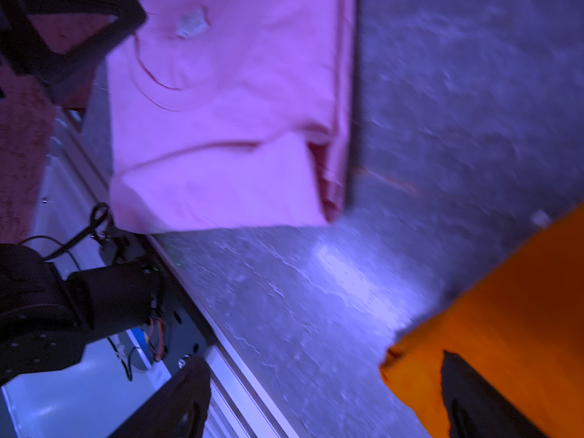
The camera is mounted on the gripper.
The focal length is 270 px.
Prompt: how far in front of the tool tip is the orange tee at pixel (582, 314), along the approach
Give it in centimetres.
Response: approximately 3.0cm

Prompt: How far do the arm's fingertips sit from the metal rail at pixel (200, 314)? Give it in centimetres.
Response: approximately 20.2cm

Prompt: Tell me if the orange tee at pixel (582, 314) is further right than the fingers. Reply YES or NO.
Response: YES

